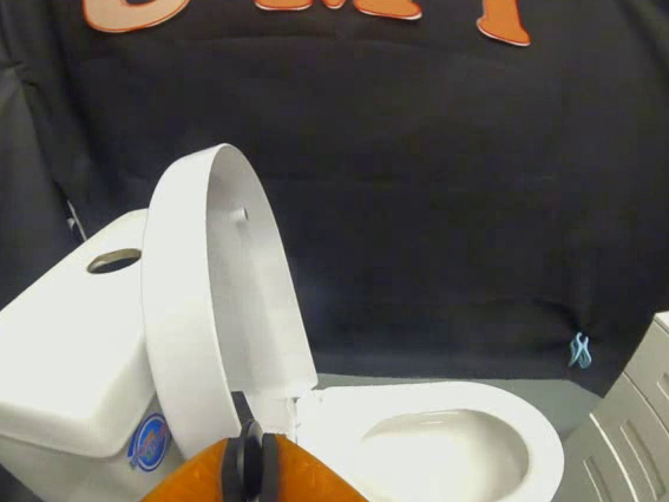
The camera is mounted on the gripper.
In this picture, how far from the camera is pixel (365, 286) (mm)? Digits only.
1063
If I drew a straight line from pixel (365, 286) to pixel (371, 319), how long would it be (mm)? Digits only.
133
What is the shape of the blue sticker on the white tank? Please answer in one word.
Oval
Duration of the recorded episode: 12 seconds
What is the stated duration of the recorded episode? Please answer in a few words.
12 seconds
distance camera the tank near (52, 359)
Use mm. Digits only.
157
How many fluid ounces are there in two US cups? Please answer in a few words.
16 fluid ounces
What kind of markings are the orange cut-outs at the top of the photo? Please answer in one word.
Letters
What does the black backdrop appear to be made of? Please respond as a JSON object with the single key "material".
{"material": "fabric"}
